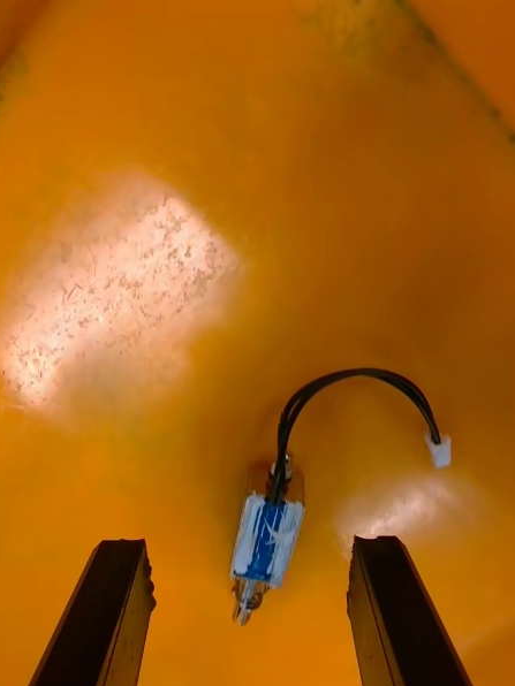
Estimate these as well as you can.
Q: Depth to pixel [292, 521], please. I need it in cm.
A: 11.6 cm
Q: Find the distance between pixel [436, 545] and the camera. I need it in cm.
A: 13.6 cm
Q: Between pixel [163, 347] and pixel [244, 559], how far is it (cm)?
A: 6.1 cm
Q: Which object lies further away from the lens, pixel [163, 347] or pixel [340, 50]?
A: pixel [163, 347]
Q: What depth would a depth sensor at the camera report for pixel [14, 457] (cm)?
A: 13.1 cm
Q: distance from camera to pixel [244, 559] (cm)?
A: 12.1 cm
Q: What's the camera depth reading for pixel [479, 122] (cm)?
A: 10.2 cm
